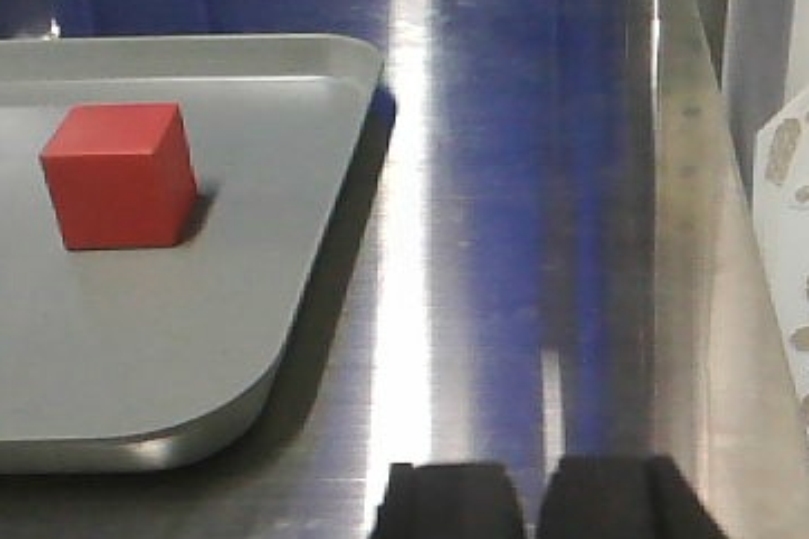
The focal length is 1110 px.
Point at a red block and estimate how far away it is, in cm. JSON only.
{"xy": [119, 177], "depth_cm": 34.7}
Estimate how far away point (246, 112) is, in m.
0.45
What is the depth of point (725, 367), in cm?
30.9
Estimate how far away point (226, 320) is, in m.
0.33
